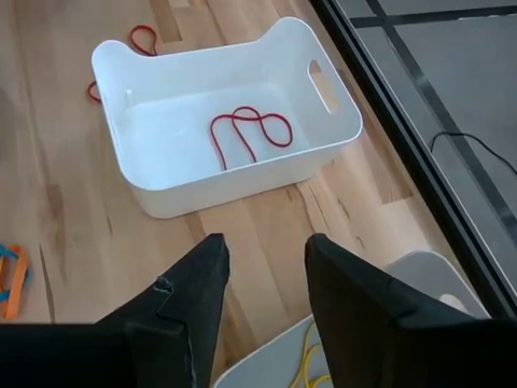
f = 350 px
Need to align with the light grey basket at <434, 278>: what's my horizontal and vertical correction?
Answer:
right by 13.3 cm and down by 9.4 cm
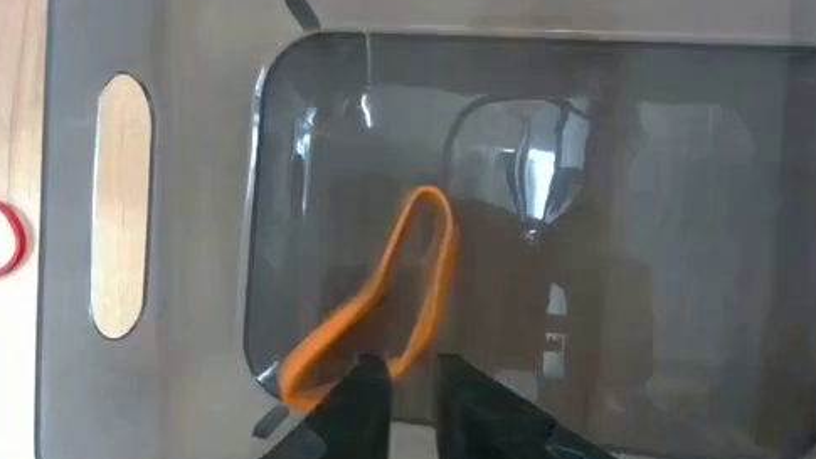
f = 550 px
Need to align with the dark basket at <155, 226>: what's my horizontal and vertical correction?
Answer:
left by 8.0 cm and up by 1.0 cm
